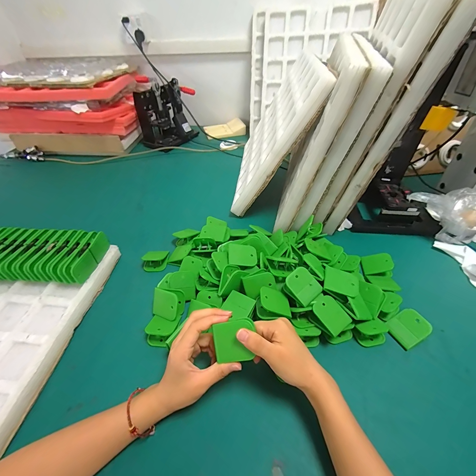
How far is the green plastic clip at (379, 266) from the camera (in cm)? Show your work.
Opposite edges: (360, 264), (394, 264)
True span ~ 6.8 cm
Apparent span = 394 - 360 = 34 px
Focal length ~ 240 px
Depth = focal length * true span / apparent span = 240 * 6.8 / 34 = 48.0 cm
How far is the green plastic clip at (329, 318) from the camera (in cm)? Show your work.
Opposite edges: (320, 294), (350, 329)
True span ~ 7.4 cm
Apparent span = sqrt((350 - 320)**2 + (329 - 294)**2) = 46 px
Depth = focal length * true span / apparent span = 240 * 7.4 / 46 = 38.6 cm
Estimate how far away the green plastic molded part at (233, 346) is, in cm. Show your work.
Opposite edges: (229, 318), (229, 363)
True span ~ 5.6 cm
Apparent span = 363 - 318 = 45 px
Depth = focal length * true span / apparent span = 240 * 5.6 / 45 = 29.9 cm
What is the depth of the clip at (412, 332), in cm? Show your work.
Opposite edges: (396, 314), (421, 341)
True span ~ 6.0 cm
Apparent span = sqrt((421 - 396)**2 + (341 - 314)**2) = 37 px
Depth = focal length * true span / apparent span = 240 * 6.0 / 37 = 38.9 cm
